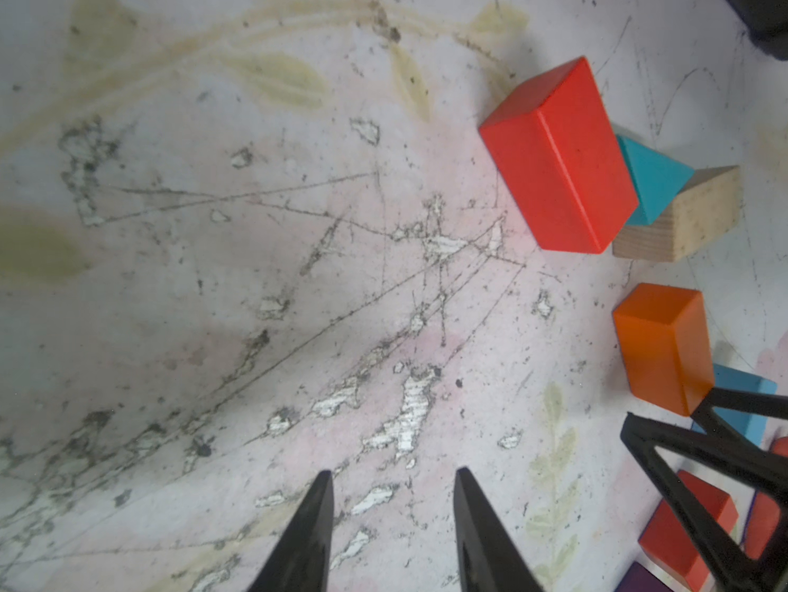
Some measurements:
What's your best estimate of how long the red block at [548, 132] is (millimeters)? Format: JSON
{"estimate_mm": 66}
